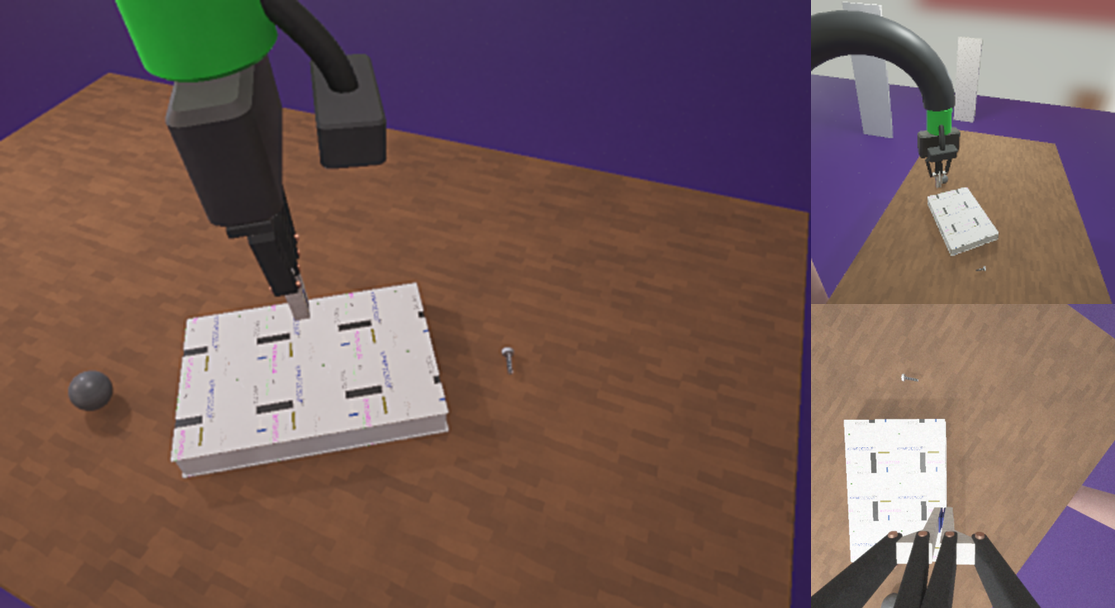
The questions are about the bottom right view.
Operator: Which way, and how far, should the hand shift sideways to be centered on the book in cm?
Robot: left 9.8 centimeters
Operator: Give the distance from the end effector fingertips to the bolt. Measure in cm.
Robot: approx. 27.1 centimeters
Operator: Where is the ball left-right relative to the gripper fingers, and how far in cm?
Robot: left 11.1 centimeters
Operator: How far is the book from where the picture was taken in cm?
Robot: approx. 30.5 centimeters
